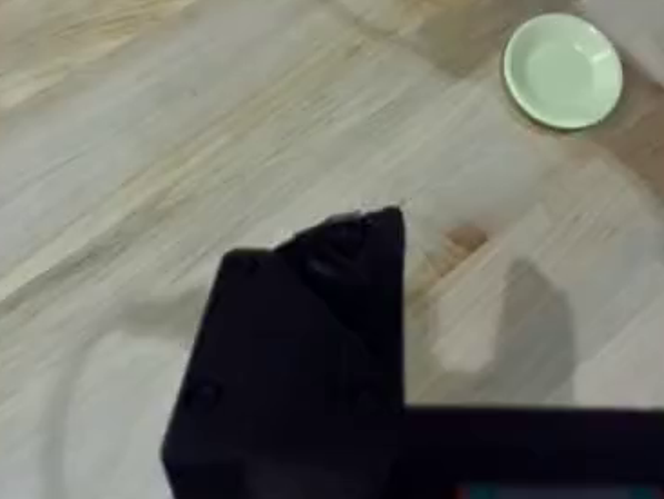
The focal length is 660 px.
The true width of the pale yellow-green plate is 0.079m.
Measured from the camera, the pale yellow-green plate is 0.434m away.
